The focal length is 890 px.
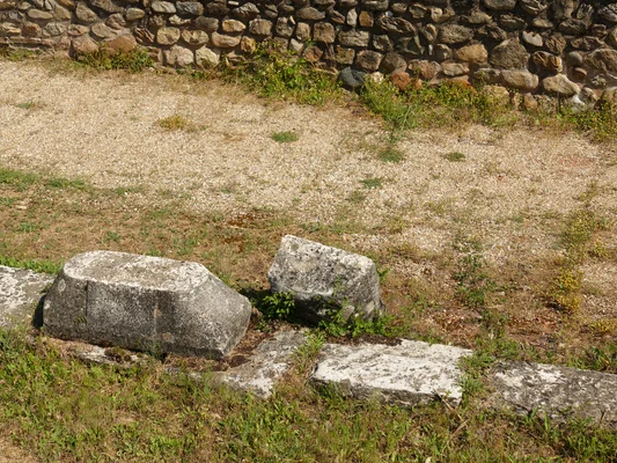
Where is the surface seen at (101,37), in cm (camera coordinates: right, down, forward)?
(-243, -227, 1037)

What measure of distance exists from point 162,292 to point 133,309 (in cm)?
21

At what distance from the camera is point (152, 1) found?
10065mm

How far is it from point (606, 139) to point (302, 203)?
3.22m

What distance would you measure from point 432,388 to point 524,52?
545 cm

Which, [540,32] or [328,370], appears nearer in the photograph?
[328,370]

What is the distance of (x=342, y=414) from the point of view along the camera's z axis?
455 centimetres

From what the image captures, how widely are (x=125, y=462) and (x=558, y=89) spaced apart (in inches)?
253

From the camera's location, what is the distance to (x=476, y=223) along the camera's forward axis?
7.12m

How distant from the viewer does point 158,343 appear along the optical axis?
4.90 m

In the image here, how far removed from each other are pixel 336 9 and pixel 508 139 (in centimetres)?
239

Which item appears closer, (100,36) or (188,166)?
(188,166)

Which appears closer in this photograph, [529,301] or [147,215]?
[529,301]

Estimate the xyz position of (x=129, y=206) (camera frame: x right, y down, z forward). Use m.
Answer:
(-1.49, -0.21, 7.37)

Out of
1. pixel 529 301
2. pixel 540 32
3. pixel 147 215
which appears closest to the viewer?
pixel 529 301

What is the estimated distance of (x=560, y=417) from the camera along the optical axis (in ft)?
14.5

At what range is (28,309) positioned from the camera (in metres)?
5.31

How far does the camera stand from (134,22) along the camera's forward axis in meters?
10.3

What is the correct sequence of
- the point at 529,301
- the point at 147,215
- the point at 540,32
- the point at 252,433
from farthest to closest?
the point at 540,32
the point at 147,215
the point at 529,301
the point at 252,433

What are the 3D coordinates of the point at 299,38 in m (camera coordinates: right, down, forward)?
(-0.10, -2.13, 9.80)

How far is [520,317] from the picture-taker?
5739 millimetres

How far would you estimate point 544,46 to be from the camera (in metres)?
9.00

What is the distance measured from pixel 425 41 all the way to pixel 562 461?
6010mm
